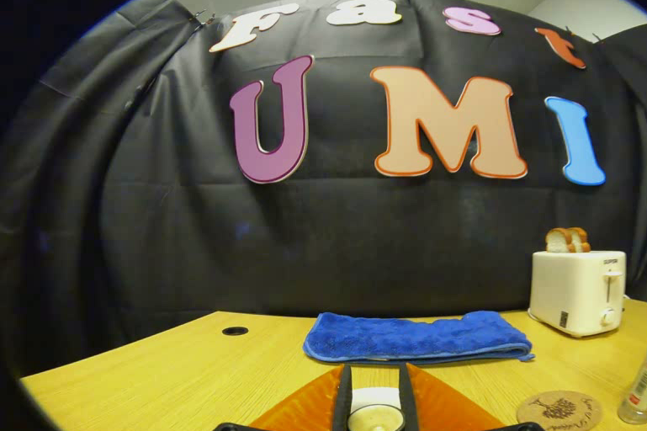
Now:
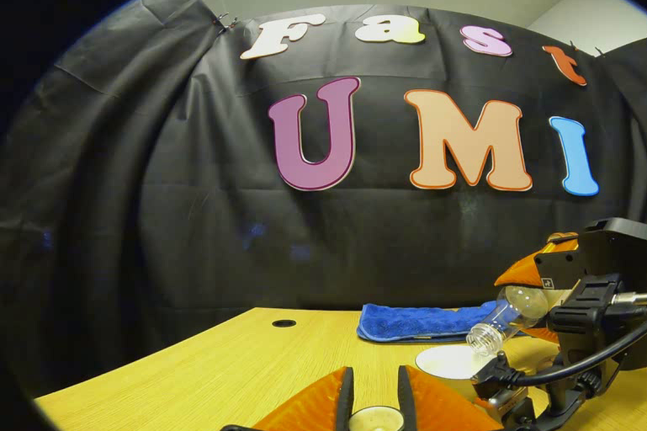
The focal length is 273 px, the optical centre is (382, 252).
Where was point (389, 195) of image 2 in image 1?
[354, 185]
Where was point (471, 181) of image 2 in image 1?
[451, 167]
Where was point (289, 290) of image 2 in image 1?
[249, 293]
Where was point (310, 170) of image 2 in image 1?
[265, 160]
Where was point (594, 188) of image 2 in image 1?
[600, 176]
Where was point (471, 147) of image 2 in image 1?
[451, 128]
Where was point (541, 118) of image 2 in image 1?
[535, 98]
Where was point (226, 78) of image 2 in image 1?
[194, 72]
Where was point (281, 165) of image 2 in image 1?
[240, 157]
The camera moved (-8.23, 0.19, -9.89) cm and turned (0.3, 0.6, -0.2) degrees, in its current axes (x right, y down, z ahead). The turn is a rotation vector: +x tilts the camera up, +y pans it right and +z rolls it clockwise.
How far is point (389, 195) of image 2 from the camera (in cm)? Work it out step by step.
Match in image 1: (354, 185)
Lens distortion: too large to triangulate
Depth by eye: about 64.6 cm
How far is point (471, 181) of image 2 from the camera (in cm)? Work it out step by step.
Match in image 1: (451, 167)
Lens distortion: too large to triangulate
Depth by eye: about 63.2 cm
